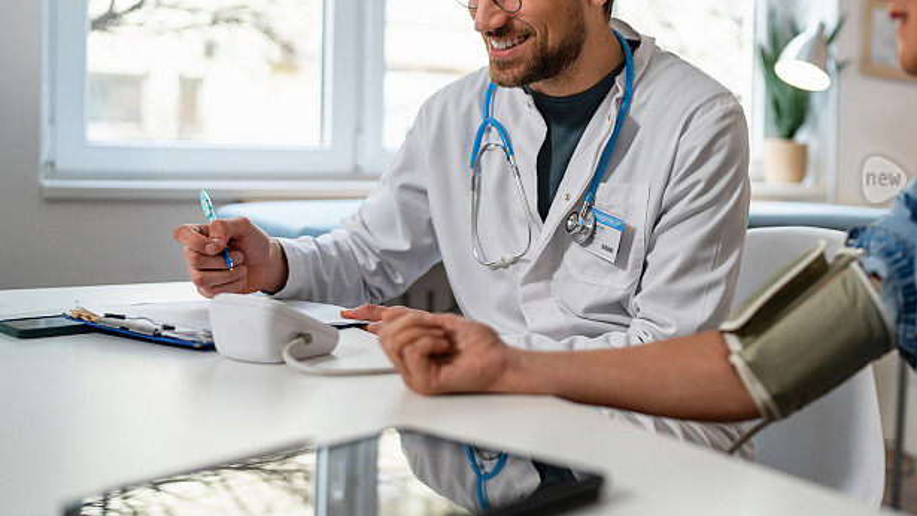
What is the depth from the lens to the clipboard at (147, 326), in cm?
129.9
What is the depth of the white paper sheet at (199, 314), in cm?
143.9
